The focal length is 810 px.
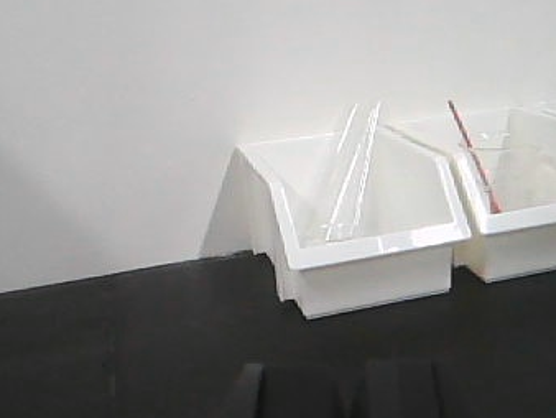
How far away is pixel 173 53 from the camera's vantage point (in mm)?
788

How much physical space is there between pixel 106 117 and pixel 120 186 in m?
0.07

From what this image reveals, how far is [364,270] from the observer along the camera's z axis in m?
0.65

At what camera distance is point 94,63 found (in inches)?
30.59

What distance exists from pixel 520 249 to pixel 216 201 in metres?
0.31

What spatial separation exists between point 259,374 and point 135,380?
0.50m

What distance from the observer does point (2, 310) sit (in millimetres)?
763

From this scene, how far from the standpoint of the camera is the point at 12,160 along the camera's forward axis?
0.78 metres

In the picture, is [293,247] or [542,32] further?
[542,32]

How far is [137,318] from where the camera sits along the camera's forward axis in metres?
0.70

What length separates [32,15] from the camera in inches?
29.79

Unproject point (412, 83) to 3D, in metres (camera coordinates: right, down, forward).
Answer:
(0.141, -0.133, 0.844)

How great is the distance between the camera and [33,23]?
758 millimetres

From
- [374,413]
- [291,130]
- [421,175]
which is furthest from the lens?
[291,130]

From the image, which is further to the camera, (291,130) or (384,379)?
(291,130)

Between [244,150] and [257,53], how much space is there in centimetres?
9.8

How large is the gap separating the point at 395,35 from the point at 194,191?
26.0 centimetres

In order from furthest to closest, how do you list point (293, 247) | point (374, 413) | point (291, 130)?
point (291, 130)
point (293, 247)
point (374, 413)

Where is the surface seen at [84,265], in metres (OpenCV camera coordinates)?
(-0.190, 0.056, 0.822)

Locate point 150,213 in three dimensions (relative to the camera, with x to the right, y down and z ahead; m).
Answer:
(-0.126, 0.004, 0.823)

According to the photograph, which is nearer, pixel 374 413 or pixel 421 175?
pixel 374 413

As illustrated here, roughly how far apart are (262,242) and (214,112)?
13.7 centimetres

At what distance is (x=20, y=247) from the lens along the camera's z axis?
80.5 centimetres
